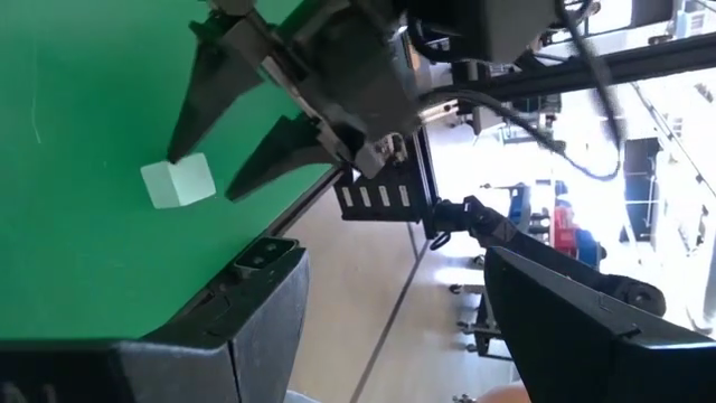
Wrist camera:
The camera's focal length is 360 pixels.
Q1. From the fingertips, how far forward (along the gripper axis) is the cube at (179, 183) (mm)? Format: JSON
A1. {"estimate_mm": 124}

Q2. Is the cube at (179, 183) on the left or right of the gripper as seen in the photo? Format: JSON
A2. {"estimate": "left"}

